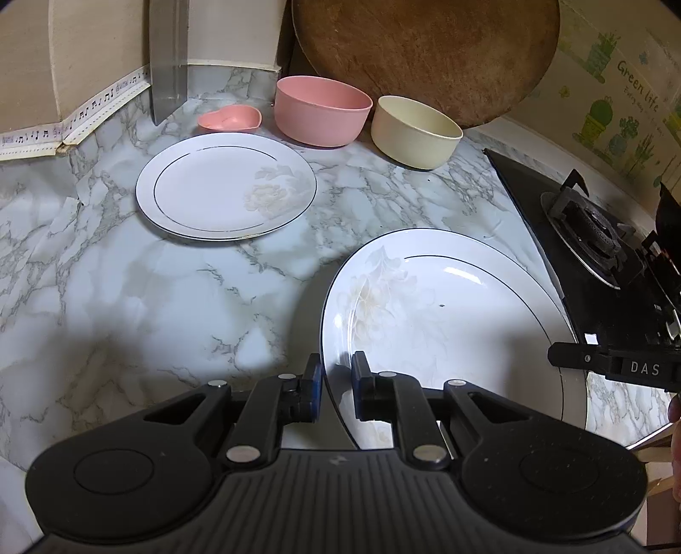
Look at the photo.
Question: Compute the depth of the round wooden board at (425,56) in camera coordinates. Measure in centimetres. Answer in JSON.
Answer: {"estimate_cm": 33.3}

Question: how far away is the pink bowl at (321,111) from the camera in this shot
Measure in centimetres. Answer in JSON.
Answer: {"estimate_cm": 28.8}

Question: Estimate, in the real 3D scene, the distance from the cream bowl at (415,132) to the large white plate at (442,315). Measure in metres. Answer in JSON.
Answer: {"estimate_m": 0.210}

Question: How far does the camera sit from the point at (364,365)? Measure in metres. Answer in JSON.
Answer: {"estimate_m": 0.128}

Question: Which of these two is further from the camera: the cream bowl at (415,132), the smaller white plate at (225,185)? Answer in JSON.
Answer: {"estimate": "cream bowl"}

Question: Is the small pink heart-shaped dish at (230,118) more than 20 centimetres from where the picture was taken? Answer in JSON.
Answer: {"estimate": true}

